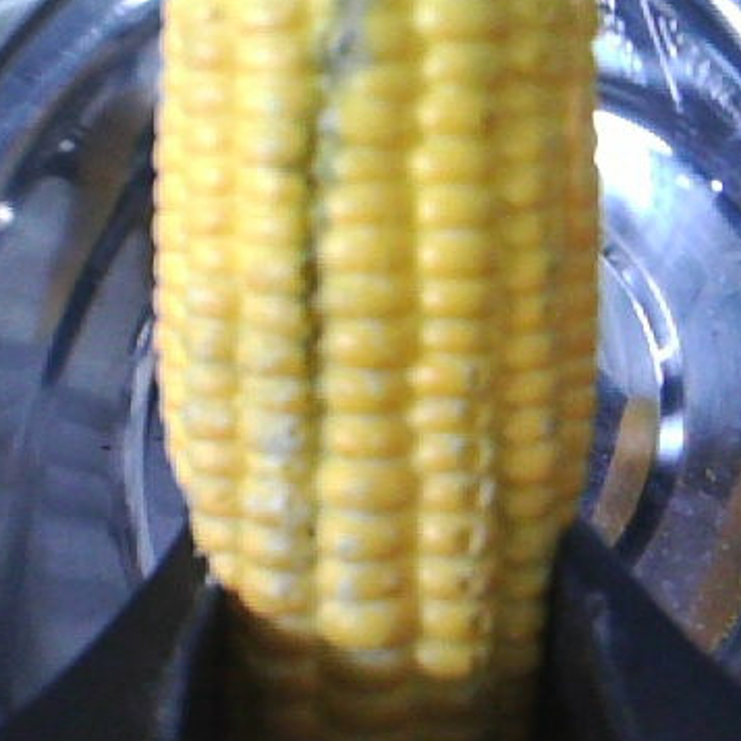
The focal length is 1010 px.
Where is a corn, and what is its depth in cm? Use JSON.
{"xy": [378, 191], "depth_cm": 8.5}
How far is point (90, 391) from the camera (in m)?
0.281
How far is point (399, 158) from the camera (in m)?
0.085
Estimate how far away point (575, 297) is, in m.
0.091
